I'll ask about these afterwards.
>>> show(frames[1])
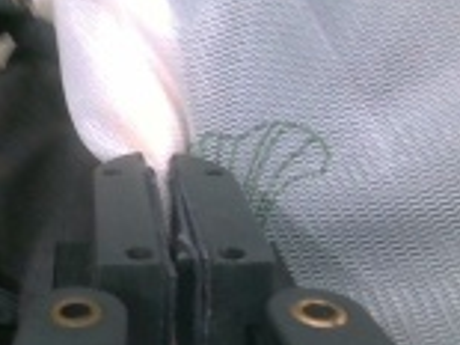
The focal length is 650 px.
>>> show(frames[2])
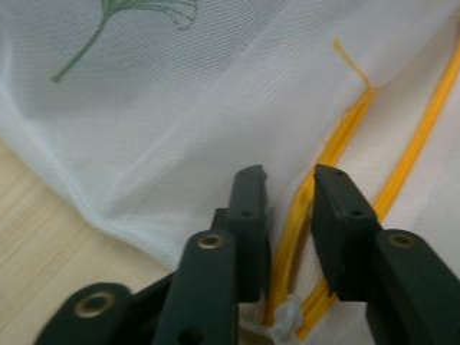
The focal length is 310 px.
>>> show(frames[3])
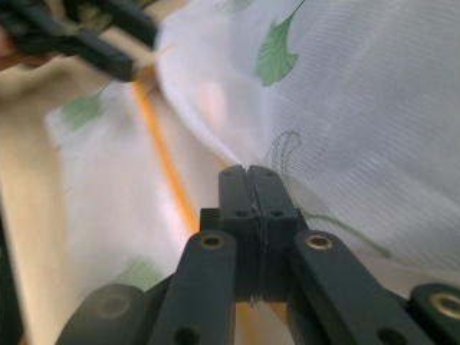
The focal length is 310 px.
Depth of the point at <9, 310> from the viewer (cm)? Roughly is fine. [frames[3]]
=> Around 25 centimetres
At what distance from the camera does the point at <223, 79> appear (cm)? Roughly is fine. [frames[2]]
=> Around 14 centimetres
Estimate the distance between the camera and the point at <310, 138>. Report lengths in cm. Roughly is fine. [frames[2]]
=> Around 13 centimetres
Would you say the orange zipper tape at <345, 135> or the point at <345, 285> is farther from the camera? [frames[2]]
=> The orange zipper tape at <345, 135>
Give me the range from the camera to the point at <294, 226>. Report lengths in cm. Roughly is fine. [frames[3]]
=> Around 8 centimetres
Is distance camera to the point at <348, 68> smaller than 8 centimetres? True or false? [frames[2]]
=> False
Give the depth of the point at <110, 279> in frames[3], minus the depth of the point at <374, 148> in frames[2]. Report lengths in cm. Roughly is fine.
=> 4 centimetres
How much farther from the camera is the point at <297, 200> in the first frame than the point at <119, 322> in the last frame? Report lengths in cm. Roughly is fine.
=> 7 centimetres
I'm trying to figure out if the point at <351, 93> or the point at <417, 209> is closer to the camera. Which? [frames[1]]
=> The point at <417, 209>
